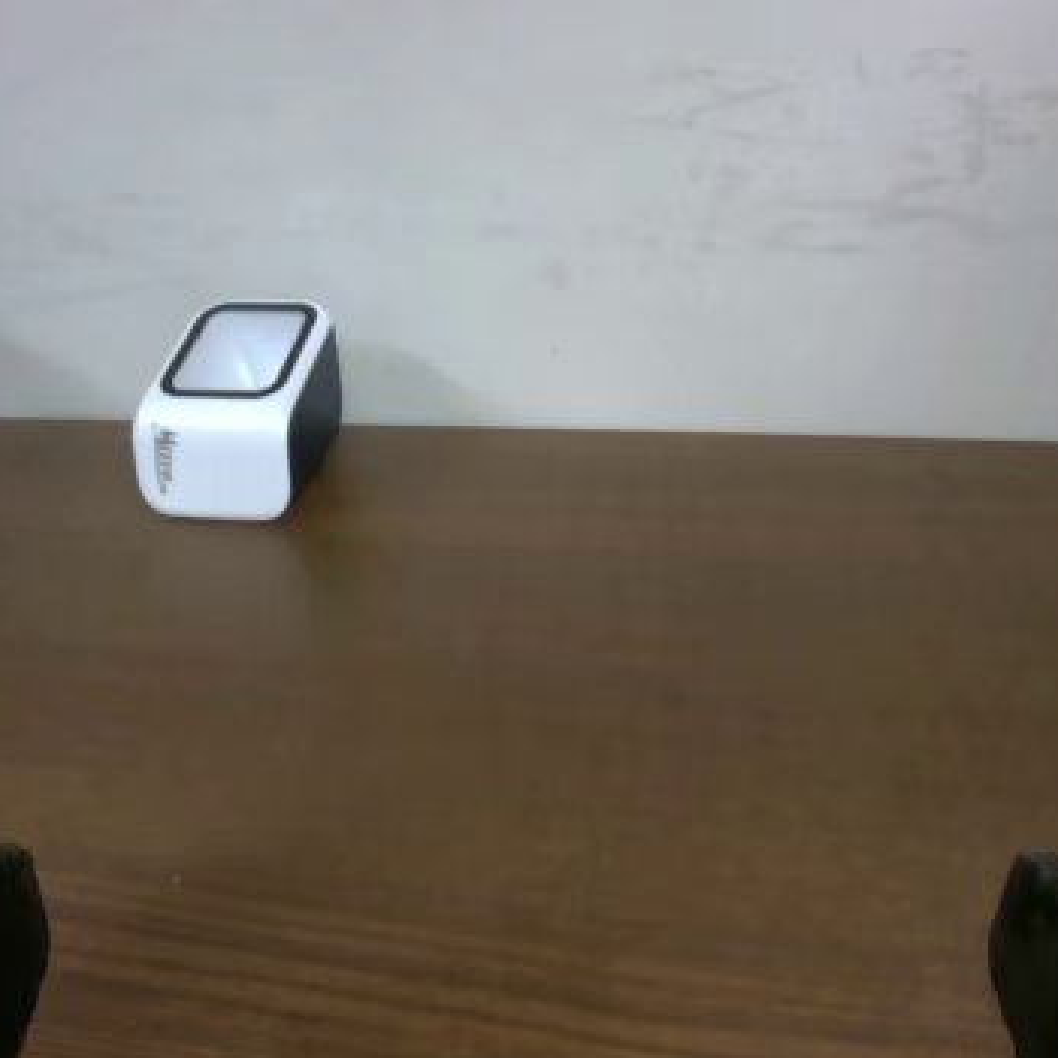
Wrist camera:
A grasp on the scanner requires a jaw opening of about 0.117 m.
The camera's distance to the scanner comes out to 0.519 m.
